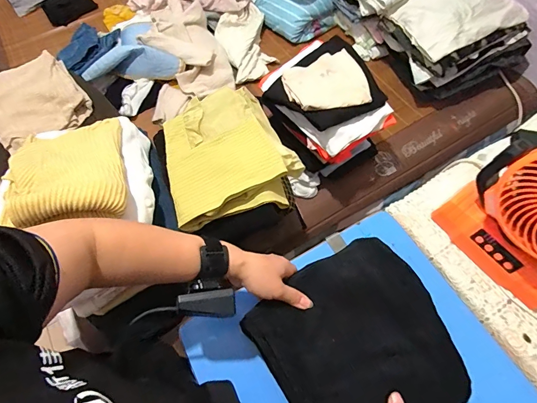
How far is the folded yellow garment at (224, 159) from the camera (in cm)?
64.9
